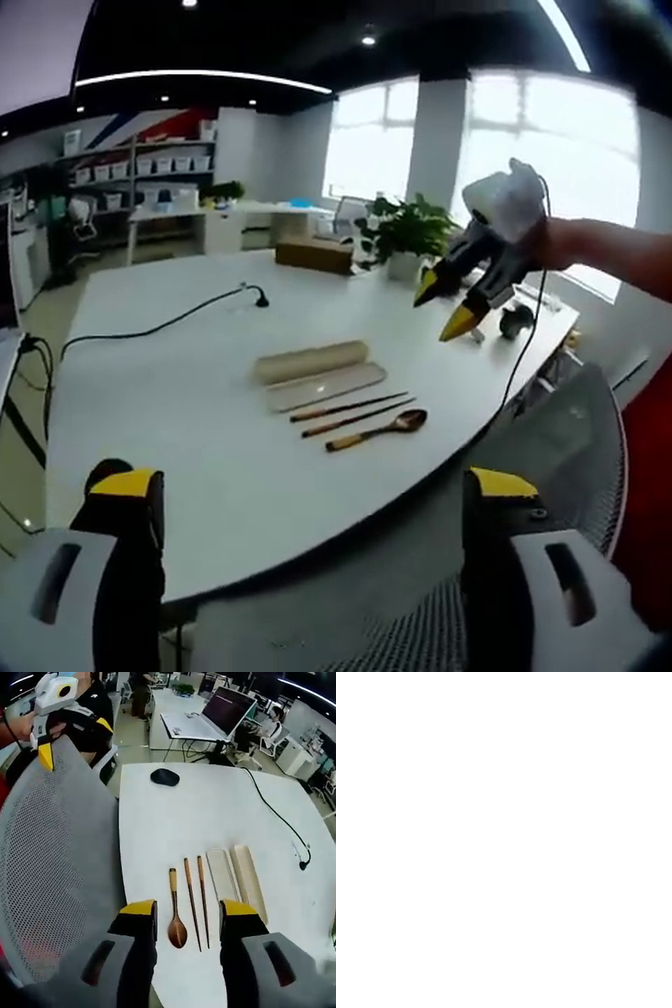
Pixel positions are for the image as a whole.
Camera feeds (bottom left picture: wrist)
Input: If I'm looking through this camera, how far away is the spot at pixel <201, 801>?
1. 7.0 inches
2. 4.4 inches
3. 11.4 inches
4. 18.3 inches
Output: 4
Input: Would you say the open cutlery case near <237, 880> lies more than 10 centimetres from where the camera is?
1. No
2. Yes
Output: 2
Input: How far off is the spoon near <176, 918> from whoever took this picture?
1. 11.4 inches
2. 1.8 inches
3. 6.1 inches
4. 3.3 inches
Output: 1
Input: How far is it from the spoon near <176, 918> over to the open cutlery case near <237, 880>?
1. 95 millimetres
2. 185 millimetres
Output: 2
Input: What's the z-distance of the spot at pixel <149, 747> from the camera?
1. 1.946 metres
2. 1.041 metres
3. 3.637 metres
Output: 1
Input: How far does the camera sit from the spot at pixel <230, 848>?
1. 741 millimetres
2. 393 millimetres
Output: 2
